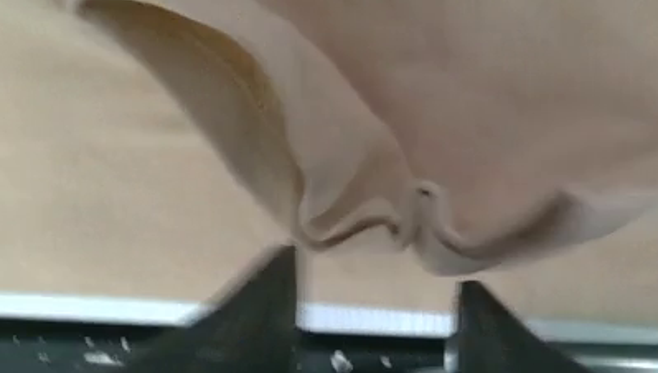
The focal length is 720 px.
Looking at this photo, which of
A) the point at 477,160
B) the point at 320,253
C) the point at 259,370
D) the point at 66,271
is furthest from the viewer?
the point at 66,271

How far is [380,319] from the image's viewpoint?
0.842ft

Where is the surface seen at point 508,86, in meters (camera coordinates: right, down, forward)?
(0.053, -0.029, 0.208)

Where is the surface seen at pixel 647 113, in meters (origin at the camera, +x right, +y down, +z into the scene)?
(0.094, -0.022, 0.203)

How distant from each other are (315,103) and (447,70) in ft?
0.133

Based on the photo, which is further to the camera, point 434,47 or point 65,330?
point 65,330

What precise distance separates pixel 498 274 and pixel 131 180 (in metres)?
0.129

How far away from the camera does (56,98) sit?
239mm

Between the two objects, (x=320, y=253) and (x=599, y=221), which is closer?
(x=599, y=221)

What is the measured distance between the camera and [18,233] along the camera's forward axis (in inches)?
10.51

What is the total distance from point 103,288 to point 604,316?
18.2 centimetres

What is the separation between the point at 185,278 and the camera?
0.262 metres

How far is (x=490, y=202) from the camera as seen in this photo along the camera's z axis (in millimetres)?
217

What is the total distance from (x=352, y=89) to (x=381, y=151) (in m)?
0.020

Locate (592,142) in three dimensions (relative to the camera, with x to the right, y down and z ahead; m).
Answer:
(0.079, -0.013, 0.207)

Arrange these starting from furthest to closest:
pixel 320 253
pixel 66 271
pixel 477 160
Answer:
pixel 66 271, pixel 320 253, pixel 477 160

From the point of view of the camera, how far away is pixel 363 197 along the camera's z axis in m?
0.211

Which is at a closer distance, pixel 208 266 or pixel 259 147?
pixel 259 147

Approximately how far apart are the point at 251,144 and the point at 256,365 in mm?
122

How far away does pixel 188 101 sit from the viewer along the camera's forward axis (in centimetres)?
21.2

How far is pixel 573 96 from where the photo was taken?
0.675ft

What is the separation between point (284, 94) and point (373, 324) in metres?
0.098

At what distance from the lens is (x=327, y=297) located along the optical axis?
256 millimetres
